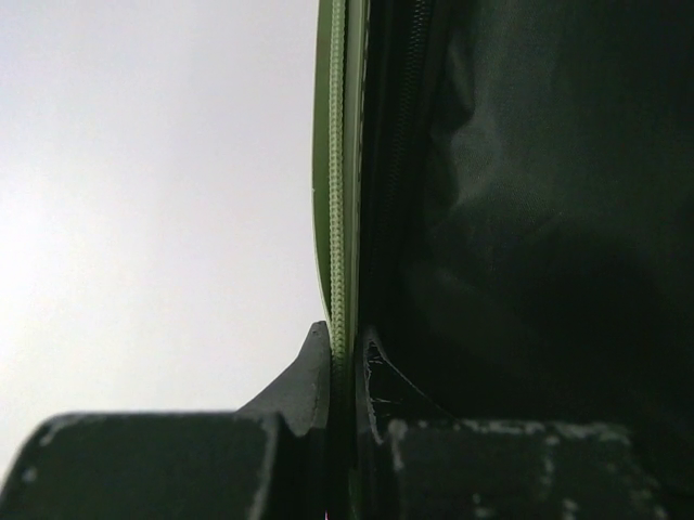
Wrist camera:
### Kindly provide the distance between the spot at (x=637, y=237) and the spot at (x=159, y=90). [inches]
9.2 inches

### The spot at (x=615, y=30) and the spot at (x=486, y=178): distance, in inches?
2.6 inches

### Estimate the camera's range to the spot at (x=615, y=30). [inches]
5.9 inches

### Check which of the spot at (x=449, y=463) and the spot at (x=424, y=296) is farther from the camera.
the spot at (x=424, y=296)

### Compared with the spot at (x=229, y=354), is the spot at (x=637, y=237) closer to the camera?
yes

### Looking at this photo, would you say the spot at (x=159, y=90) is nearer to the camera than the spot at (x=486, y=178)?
no

